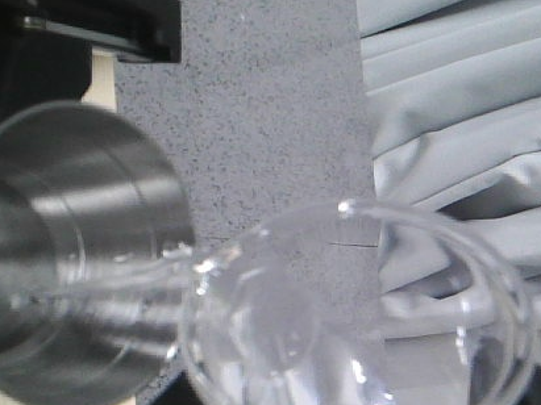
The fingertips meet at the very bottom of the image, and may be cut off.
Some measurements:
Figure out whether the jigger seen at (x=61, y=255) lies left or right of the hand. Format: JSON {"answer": "left"}
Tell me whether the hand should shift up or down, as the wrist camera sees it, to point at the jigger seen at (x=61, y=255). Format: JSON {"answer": "up"}
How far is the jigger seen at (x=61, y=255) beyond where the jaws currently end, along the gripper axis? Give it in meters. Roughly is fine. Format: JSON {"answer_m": 0.01}
